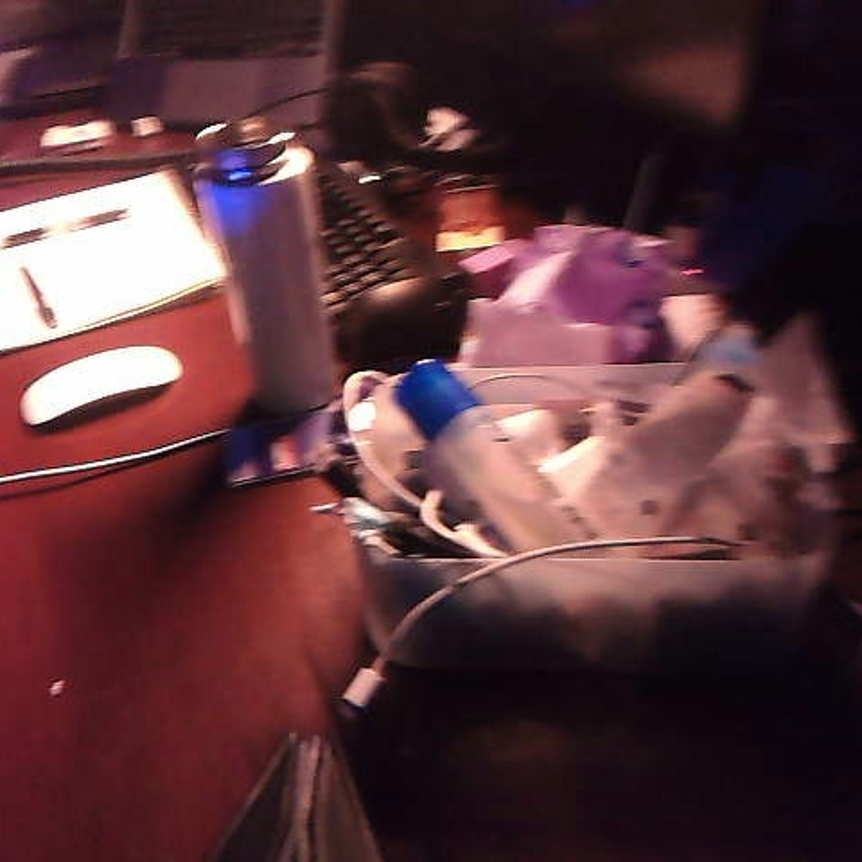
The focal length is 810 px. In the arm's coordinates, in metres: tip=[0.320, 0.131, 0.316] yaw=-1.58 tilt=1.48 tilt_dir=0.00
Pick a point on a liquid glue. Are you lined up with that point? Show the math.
Liquid glue: at (471, 451)
Spot straight below the gripper: below the image
Error right in the image: about 0.033 m
Error up in the image: about 0.274 m
Image right, in the arm's axes = (cos(yaw), sin(yaw)) = (cos(-1.58), sin(-1.58)) = (-0.009, -1.000)
Image up, in the arm's axes = (-sin(yaw), cos(yaw)) = (1.000, -0.009)
Move = error right * image right + error up * image up = 0.033 * (-0.009, -1.000) + 0.274 * (1.000, -0.009) = (0.274, -0.035) m
Goal = tip + move = (0.320, 0.131) + (0.274, -0.035) = (0.594, 0.096) m
Length of the move = sqrt(0.274^2 + (-0.035)^2) = 0.276 m
Lined up (within 0.02 m)? 0.276 >= 0.02, so no
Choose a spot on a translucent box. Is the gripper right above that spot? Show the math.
Translucent box: at (609, 602)
Spot straight below the gripper: below the image
Error right in the image: about 0.091 m
Error up in the image: about 0.202 m
Image right, in the arm's axes = (cos(yaw), sin(yaw)) = (cos(-1.58), sin(-1.58)) = (-0.009, -1.000)
Image up, in the arm's axes = (-sin(yaw), cos(yaw)) = (1.000, -0.009)
Move = error right * image right + error up * image up = 0.091 * (-0.009, -1.000) + 0.202 * (1.000, -0.009) = (0.201, -0.093) m
Goal = tip + move = (0.320, 0.131) + (0.201, -0.093) = (0.521, 0.038) m
Length of the move = sqrt(0.201^2 + (-0.093)^2) = 0.221 m
Lined up (within 0.02 m)? 0.221 >= 0.02, so no
